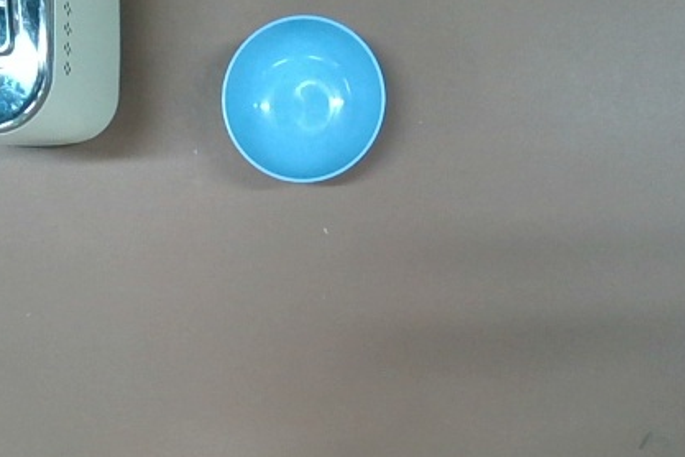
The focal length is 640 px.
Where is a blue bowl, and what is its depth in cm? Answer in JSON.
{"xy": [304, 94], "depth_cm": 56.4}
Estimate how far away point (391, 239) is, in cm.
59.8
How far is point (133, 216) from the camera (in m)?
0.603
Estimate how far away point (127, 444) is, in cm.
63.6
